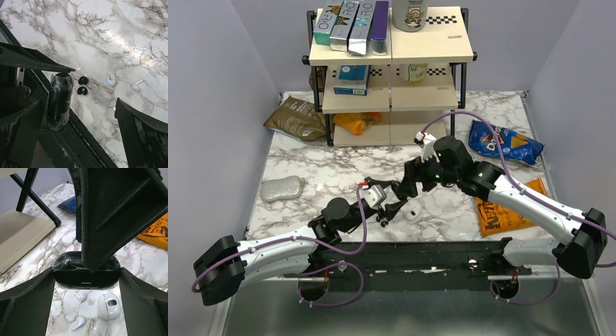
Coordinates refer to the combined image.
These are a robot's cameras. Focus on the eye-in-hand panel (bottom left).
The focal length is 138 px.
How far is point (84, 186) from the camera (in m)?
0.09
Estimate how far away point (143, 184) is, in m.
0.08
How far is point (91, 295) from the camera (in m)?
0.33
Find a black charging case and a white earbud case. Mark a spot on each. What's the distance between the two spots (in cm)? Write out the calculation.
Black charging case: at (85, 280), depth ≈ 12.8 cm
White earbud case: at (109, 305), depth ≈ 28.1 cm
Offset across the image ≈ 9.1 cm
Depth offset = 28.1 − 12.8 = 15.3 cm
Straight-line distance = √(offset across the image² + depth offset²) = √(9.1² + 15.3²) = 17.8 cm
